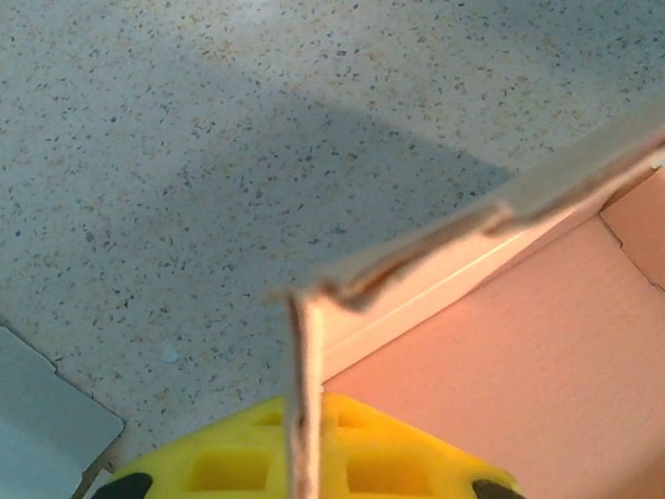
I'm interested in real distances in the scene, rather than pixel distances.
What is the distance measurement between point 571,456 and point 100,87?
27.5cm

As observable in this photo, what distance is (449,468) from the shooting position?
0.218 feet

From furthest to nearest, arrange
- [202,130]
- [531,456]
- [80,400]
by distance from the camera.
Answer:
1. [202,130]
2. [80,400]
3. [531,456]

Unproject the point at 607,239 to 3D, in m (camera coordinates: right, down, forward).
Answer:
(0.113, -0.004, 0.214)

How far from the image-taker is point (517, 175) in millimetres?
231

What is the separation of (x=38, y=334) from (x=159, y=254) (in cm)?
6.8

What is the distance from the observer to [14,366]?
0.717ft

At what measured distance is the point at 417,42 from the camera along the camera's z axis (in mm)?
251

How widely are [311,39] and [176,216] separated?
113 mm

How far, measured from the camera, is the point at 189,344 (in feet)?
0.736

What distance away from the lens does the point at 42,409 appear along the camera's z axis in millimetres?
211

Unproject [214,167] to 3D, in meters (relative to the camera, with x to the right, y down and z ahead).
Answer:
(-0.058, -0.040, 0.244)

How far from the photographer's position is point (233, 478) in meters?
0.072

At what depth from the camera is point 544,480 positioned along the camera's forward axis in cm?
19.1

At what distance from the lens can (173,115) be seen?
0.828 ft

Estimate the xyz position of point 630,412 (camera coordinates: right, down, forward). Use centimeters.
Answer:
(11.2, 6.1, 19.7)

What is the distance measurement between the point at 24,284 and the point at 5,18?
0.159 m

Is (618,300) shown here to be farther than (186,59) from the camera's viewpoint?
No

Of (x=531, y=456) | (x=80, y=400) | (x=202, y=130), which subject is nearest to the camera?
(x=531, y=456)

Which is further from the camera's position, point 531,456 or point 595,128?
point 595,128

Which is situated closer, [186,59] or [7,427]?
[7,427]

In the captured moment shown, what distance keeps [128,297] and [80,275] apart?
0.028 meters

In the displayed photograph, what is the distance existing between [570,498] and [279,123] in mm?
198
